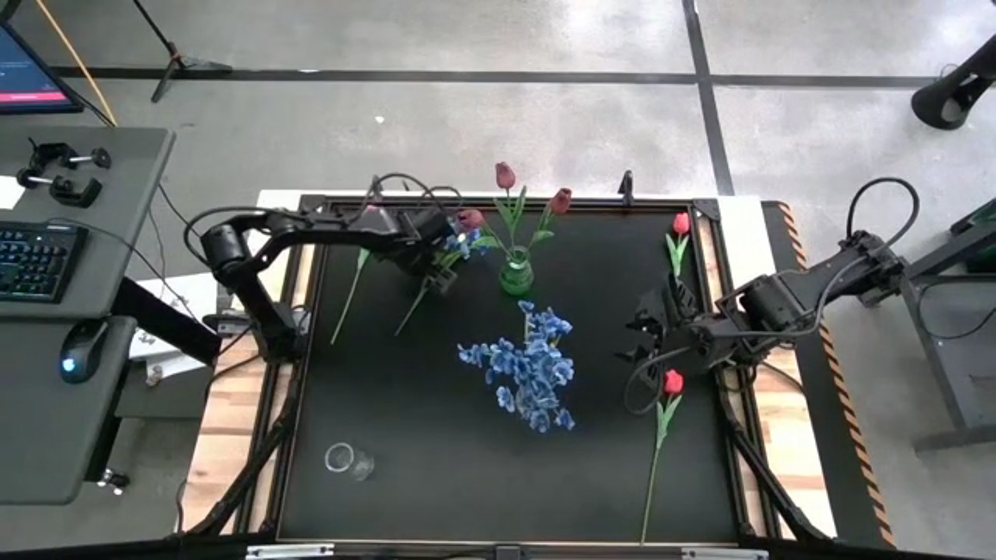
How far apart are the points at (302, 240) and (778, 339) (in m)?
0.660
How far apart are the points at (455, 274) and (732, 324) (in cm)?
54.4
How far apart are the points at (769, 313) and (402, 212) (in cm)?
62.0
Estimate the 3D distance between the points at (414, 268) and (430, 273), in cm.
3.9
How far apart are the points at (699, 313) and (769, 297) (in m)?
0.109
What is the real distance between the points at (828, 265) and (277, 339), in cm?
88.8
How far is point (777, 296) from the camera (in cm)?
58.7
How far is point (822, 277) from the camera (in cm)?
61.6
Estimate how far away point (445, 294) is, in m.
0.997
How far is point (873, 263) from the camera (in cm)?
63.4
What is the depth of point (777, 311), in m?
0.584
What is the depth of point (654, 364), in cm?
68.4
